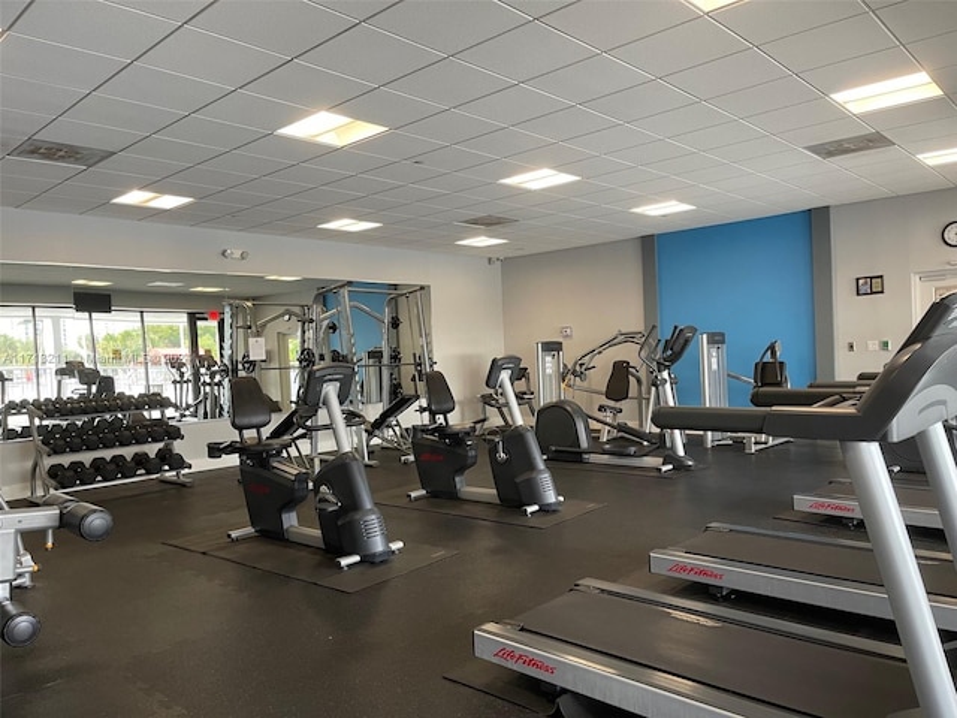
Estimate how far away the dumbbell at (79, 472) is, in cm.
625.0
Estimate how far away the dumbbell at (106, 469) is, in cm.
634.8
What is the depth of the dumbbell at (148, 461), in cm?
659.4
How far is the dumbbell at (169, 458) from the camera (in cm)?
678.1
